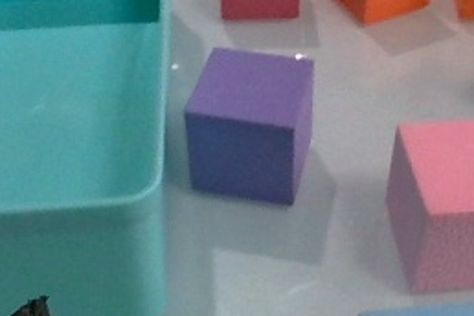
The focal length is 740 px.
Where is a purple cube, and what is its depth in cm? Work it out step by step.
Position in the image: (248, 109)
Edges: (239, 194), (257, 54)
Size in the image = sqrt((257 - 239)^2 + (194 - 54)^2) = 141 px
Real size: about 7.8 cm
Depth = focal length * real size / size in the image = 740 * 7.8 / 141 = 40.9 cm
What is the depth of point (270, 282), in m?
0.375
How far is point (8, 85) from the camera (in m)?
0.492
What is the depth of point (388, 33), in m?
0.542
